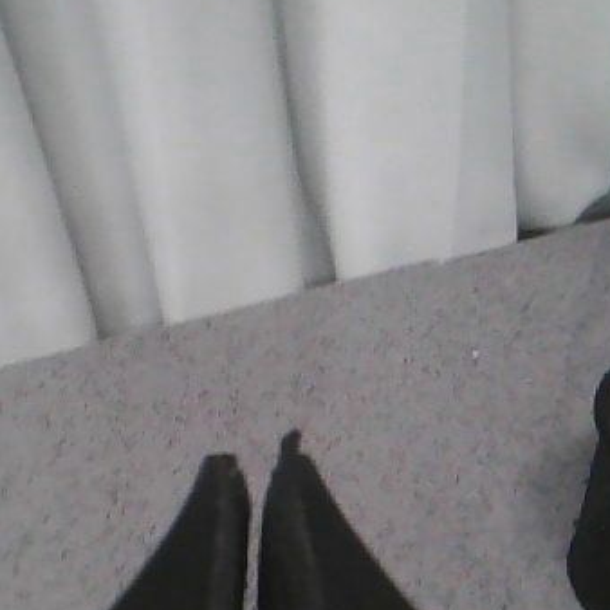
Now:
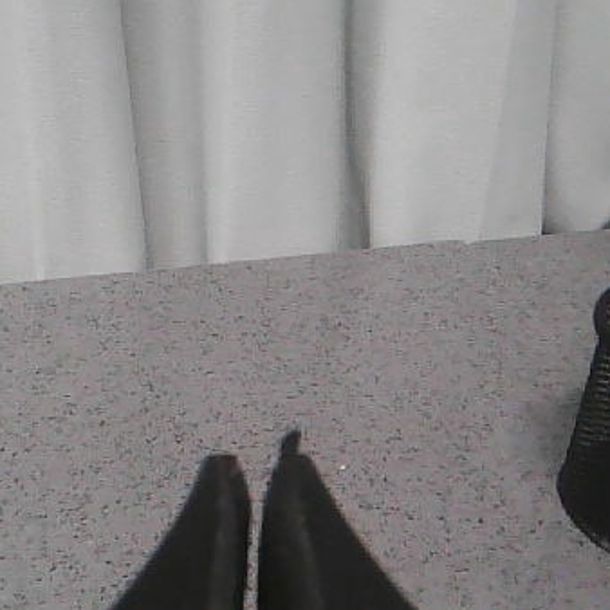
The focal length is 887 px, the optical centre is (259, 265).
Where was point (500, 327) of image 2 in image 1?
[486, 367]
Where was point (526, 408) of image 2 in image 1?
[524, 472]
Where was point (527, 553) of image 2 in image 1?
out of view
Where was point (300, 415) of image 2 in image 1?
hidden
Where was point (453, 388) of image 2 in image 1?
[443, 455]
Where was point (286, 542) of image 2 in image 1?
on the gripper
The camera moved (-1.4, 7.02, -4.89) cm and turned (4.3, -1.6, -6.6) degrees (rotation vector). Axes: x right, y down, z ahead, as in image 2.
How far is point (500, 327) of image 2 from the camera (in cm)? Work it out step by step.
Same point in image 1: (486, 367)
Lens distortion: small
Without the rotation = (486, 367) rotated by (-4.3, 1.6, 6.6) degrees = (498, 464)
Shift in y = 464 − 327 = 137 px
Pixels from centre = 464 − 265 = 199 px
Depth = (focal length × move down − pixels from centre × move ahead) / shift = (887 × 7.02 − 199 × (-4.89)) / 137 = (6226.74 − (-973.11)) / 137 = 7199.85 / 137 = 52.6 cm
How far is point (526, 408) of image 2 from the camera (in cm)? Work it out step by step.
Same point in image 1: (524, 472)
Lens distortion: small
Without the rotation = (524, 472) rotated by (-4.3, 1.6, 6.6) degrees = (527, 577)
Shift in y = 577 − 408 = 169 px
Pixels from centre = 577 − 265 = 312 px
Depth = (focal length × move down − pixels from centre × move ahead) / shift = (887 × 7.02 − 312 × (-4.89)) / 169 = (6226.74 − (-1525.68)) / 169 = 7752.42 / 169 = 45.9 cm
